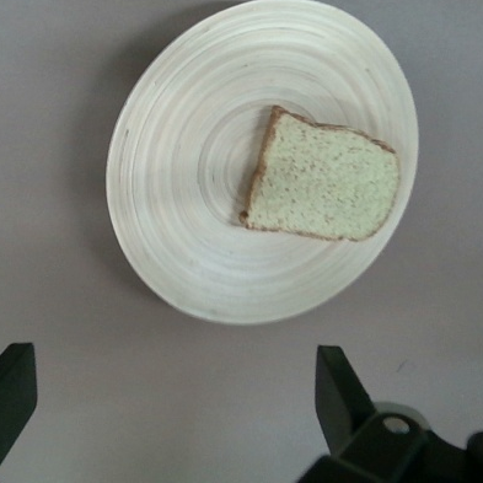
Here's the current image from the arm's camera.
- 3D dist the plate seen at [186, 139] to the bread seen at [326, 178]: 141 millimeters
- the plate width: 301 millimeters
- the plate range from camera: 425 millimeters
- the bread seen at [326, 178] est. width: 144 millimeters
